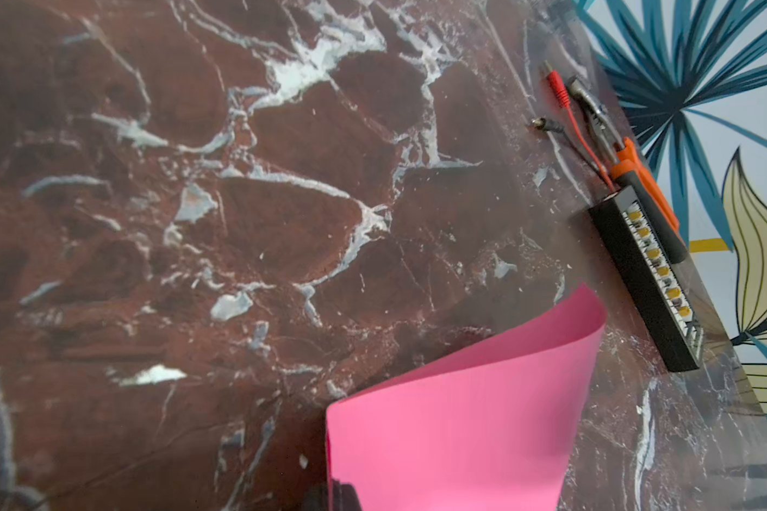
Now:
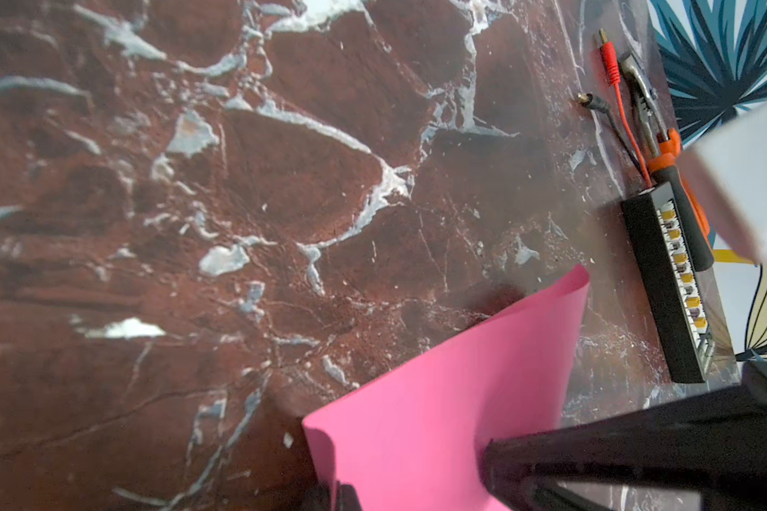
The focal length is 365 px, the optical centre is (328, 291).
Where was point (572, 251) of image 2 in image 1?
[549, 260]
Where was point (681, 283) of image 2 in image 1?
[658, 276]
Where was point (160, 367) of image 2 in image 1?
[184, 405]
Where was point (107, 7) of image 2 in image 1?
[117, 111]
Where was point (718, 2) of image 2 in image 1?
[648, 23]
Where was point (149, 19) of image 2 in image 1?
[152, 115]
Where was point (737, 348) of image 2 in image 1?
[731, 332]
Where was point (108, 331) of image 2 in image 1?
[138, 379]
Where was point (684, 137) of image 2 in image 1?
[641, 143]
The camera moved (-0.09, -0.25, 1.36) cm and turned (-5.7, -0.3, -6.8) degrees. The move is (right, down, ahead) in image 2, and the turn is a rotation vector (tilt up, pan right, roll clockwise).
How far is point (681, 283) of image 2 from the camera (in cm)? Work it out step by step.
In image 1: (658, 276)
Lens distortion: small
Corrected for the turn = (658, 276) rotated by (5.7, 0.3, 6.8) degrees = (664, 279)
Disparity in x = 664 − 681 = -17 px
Pixels from centre = 664 − 328 = 336 px
Depth = (focal length × move right − pixels from centre × move ahead) / disparity = (365 × (-0.09) − 336 × 1.36) / (-17) = (-32.85 − 456.96) / (-17) = -489.81 / (-17) = 28.8 cm
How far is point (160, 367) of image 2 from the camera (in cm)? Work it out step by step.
In image 1: (184, 405)
Lens distortion: small
Corrected for the turn = (184, 405) rotated by (5.7, 0.3, 6.8) degrees = (179, 349)
Disparity in x = 179 − 160 = 19 px
Pixels from centre = 179 − 328 = -149 px
Depth = (focal length × move right − pixels from centre × move ahead) / disparity = (365 × (-0.09) − (-149) × 1.36) / 19 = (-32.85 − (-202.64)) / 19 = 169.79 / 19 = 8.9 cm
